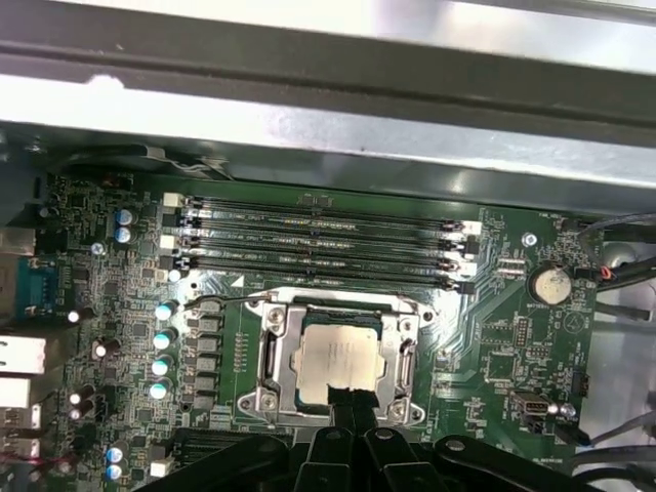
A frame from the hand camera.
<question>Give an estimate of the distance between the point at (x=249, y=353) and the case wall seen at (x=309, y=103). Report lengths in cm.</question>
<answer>17.8 cm.</answer>
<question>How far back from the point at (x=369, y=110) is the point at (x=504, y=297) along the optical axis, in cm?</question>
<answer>16.1 cm.</answer>
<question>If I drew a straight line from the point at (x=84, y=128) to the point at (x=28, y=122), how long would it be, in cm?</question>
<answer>0.8 cm.</answer>
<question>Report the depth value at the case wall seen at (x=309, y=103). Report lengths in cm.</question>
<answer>6.4 cm.</answer>
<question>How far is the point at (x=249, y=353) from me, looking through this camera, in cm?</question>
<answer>21.9 cm.</answer>
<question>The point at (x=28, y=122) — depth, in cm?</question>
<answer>6.3 cm.</answer>
